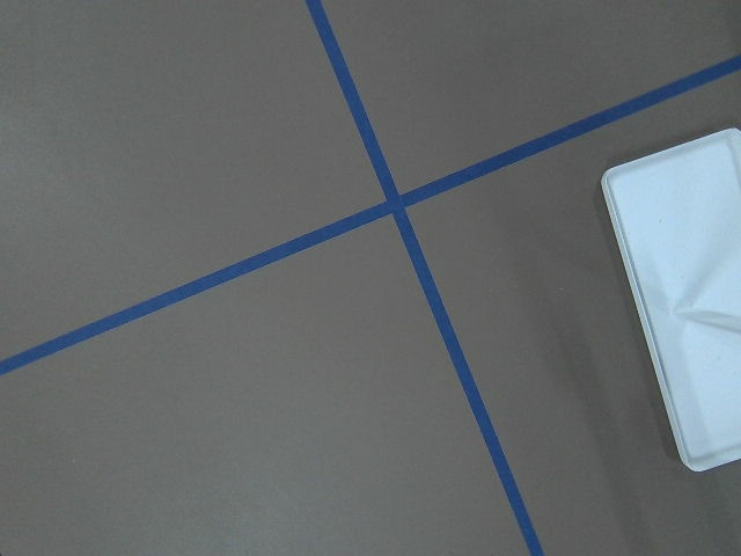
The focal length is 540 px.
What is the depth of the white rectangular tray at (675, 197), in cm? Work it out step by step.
Actual size ≈ 20.8 cm
Opposite edges: (671, 148), (671, 424)
Size in pixels = 424 - 148 = 276 px
Depth = focal length × actual size / size in pixels = 540 × 20.8 / 276 = 40.7 cm
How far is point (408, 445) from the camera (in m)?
0.420
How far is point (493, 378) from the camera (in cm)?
41.4
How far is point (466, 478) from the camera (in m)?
0.422
